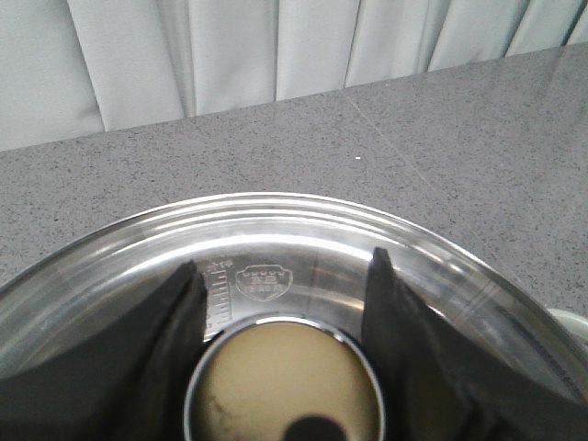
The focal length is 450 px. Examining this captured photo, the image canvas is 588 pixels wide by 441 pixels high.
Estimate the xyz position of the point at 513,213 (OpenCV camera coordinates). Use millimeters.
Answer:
(199, 12, 415)

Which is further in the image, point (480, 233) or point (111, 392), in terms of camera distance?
point (480, 233)

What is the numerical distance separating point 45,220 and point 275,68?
0.921ft

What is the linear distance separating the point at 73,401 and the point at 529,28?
0.72 m

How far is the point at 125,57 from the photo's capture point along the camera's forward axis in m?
0.42

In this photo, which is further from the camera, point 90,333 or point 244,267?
point 244,267

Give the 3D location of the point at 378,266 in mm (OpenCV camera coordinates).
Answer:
(22, 18, 121)

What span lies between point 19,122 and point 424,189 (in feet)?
1.25

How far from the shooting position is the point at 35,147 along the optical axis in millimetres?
439

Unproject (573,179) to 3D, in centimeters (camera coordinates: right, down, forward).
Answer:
(27.9, -2.1, 45.5)

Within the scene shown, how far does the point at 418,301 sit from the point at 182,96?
1.405ft

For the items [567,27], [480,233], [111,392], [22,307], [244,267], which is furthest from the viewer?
[567,27]

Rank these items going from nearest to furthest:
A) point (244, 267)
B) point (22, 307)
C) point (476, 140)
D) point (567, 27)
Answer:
point (22, 307), point (244, 267), point (476, 140), point (567, 27)

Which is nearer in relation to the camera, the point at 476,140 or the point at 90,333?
the point at 90,333

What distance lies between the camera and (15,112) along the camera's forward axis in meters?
0.41

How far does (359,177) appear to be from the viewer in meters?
0.44

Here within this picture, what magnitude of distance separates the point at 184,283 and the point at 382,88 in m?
0.50

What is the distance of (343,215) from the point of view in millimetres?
203

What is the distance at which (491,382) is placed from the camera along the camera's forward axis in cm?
7.2

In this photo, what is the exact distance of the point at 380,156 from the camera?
0.46 meters

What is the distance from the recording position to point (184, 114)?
1.616 ft

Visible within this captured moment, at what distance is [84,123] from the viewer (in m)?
0.45

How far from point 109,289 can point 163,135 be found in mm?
306
